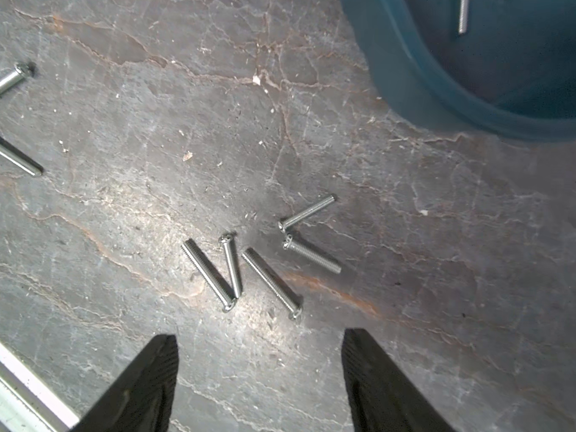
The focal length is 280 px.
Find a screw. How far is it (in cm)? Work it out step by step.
Position in the image: (253, 258)
Edge pixels: (247, 249), (298, 316)
Apparent span = sqrt((298 - 247)**2 + (316 - 249)**2) = 84 px
True span ~ 4.4 cm
Distance from the camera = focal length * true span / apparent span = 280 * 4.4 / 84 = 14.7 cm
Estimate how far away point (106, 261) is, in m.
0.170
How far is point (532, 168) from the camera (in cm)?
14.5
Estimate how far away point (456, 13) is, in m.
0.142
